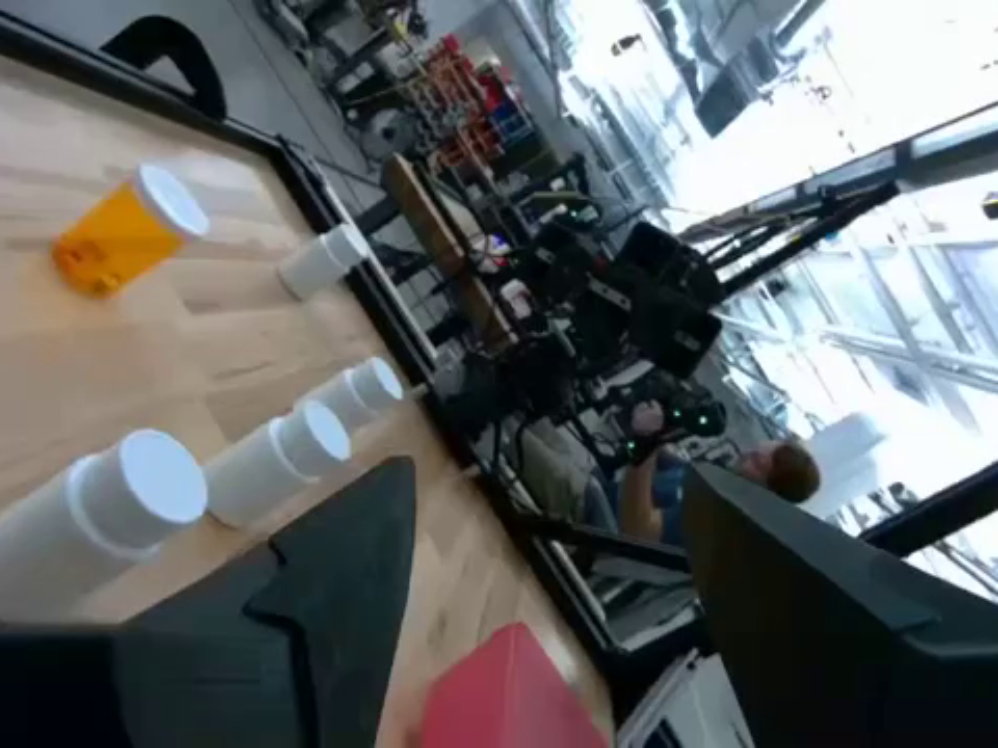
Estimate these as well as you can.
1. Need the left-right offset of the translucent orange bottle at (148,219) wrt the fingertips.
7.2 in to the left.
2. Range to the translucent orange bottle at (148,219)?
12.9 in.
